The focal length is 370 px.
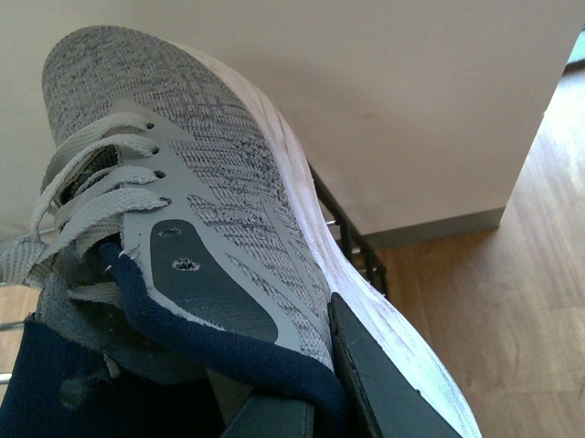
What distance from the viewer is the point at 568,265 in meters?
0.641

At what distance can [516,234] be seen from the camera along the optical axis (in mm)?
688

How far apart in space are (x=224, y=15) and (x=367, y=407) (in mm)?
268

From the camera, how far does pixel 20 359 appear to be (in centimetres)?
9.5

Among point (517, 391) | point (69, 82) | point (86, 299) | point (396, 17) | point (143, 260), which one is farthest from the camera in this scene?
point (517, 391)

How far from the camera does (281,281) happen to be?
8.1 centimetres

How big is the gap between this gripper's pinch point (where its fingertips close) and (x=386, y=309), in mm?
32

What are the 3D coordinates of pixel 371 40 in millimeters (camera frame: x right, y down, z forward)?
(63, -146, 287)

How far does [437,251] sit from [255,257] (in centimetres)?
71.7

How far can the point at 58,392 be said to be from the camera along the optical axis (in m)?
0.100

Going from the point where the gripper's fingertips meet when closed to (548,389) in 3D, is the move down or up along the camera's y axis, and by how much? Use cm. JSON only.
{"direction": "down", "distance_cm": 25.1}

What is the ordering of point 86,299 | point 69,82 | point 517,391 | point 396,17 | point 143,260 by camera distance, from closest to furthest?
point 143,260 < point 86,299 < point 69,82 < point 396,17 < point 517,391

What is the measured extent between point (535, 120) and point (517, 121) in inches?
0.80

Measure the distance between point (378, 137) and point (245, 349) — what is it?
37.9cm

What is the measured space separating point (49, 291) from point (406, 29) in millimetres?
294

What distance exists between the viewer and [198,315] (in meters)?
0.064

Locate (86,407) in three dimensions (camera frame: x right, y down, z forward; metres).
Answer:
(-0.060, 0.053, 0.104)

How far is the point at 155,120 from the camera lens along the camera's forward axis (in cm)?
11.8

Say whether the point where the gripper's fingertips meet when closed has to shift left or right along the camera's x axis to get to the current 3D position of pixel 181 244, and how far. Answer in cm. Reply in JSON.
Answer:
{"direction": "left", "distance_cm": 3.2}

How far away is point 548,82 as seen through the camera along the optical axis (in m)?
0.351

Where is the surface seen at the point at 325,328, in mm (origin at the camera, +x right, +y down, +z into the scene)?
(7, 23, 81)

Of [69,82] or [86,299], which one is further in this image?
[69,82]

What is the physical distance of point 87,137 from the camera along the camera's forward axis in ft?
0.359

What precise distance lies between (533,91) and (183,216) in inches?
15.96

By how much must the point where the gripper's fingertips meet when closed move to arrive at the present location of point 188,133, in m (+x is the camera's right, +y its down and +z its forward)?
(-0.041, -0.051, 0.015)

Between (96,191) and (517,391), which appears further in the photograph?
(517,391)

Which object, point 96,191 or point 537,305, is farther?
point 537,305
